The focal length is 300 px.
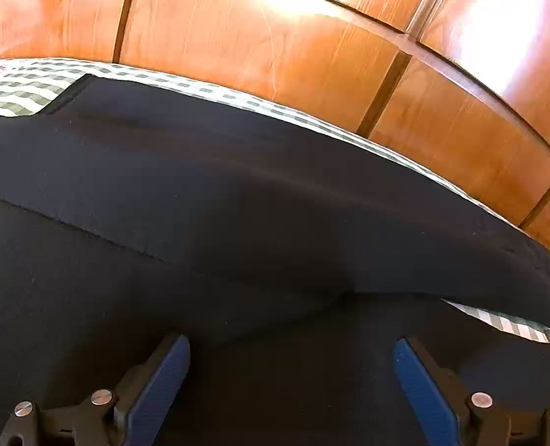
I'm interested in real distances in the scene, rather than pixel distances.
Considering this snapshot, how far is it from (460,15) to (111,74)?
0.47 m

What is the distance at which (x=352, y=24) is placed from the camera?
0.34 metres

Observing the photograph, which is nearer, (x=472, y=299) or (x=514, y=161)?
(x=472, y=299)

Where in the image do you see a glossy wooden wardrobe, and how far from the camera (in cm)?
(299,31), 35.0 cm

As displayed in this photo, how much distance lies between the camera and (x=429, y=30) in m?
0.32

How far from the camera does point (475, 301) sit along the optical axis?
191 mm

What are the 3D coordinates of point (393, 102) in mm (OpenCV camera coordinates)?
(168, -179, 393)

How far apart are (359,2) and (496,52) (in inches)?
8.61

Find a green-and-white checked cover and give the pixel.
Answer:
(3, 95)

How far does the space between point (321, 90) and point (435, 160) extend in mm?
211

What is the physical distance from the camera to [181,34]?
35.6 centimetres

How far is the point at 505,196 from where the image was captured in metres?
0.45

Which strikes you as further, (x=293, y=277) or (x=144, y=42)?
(x=144, y=42)

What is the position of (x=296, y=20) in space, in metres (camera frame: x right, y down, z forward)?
(0.024, -0.273, 0.341)

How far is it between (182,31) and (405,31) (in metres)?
0.31

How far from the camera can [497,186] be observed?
1.447 feet

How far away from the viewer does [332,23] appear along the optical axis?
338 millimetres

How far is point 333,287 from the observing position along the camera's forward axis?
16.4 cm

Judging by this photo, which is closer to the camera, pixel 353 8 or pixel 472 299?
pixel 472 299
